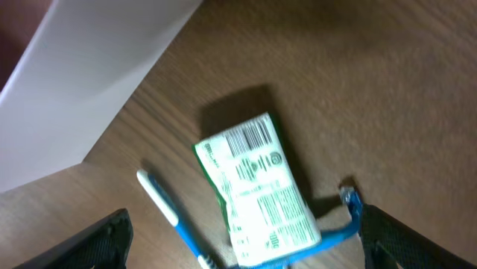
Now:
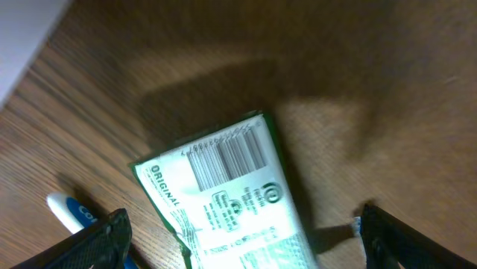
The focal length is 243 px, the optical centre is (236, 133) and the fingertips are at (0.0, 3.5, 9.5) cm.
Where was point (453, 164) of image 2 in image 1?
[405, 147]
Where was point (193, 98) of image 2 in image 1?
[228, 108]
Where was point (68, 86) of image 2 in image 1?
[154, 103]
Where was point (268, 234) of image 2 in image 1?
[274, 184]
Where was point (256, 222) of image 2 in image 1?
[266, 176]
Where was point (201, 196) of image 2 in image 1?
[234, 160]
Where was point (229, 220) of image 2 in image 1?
[250, 174]
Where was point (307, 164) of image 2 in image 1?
[302, 150]
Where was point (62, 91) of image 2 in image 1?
[150, 106]
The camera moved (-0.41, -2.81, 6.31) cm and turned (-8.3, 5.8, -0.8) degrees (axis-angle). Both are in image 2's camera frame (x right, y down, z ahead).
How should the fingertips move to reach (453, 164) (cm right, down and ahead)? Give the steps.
In image 1: (405, 147)
Lens distortion: small
With the camera's turn undone = (405, 147) rotated by (8.3, -5.8, 0.8) degrees = (371, 114)
Shift in x = 371 - 453 = -82 px
Pixels from centre = 371 - 236 = 135 px
Depth = (focal length * move right - pixels from centre * move ahead) / shift = (243 * (-0.41) - 135 * 6.31) / (-82) = (-99.63 - 851.85) / (-82) = -951.48 / (-82) = 11.6 cm
Right of the camera = (x - centre x) * depth / focal length = (453 - 236) * 11.6 / 243 = 10.4 cm
Down from the camera = (y - centre y) * depth / focal length = (164 - 133) * 11.6 / 243 = 1.5 cm
From the fingertips = (right, down, depth) - fingertips = (10.4, 1.5, 11.6) - (0.0, 3.5, 9.5) = (10.4, -2.0, 2.1) cm
Between the fingers? no
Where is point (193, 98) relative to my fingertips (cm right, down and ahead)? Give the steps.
In image 1: (228, 108)
Lens distortion: small
With the camera's turn undone = (228, 108) rotated by (8.3, -5.8, 0.8) degrees = (203, 71)
Shift in y = 71 - 98 = -27 px
Pixels from centre = 71 - 133 = -62 px
Depth = (focal length * move down - pixels from centre * move ahead) / shift = (243 * (-2.81) - (-62) * 6.31) / (-27) = (-682.83 - (-391.22)) / (-27) = -291.61 / (-27) = 10.8 cm
Right of the camera = (x - centre x) * depth / focal length = (193 - 236) * 10.8 / 243 = -1.9 cm
Down from the camera = (y - centre y) * depth / focal length = (98 - 133) * 10.8 / 243 = -1.6 cm
From the fingertips = (right, down, depth) - fingertips = (-1.9, -1.6, 10.8) - (0.0, 3.5, 9.5) = (-1.9, -5.1, 1.3) cm
Between the fingers? no
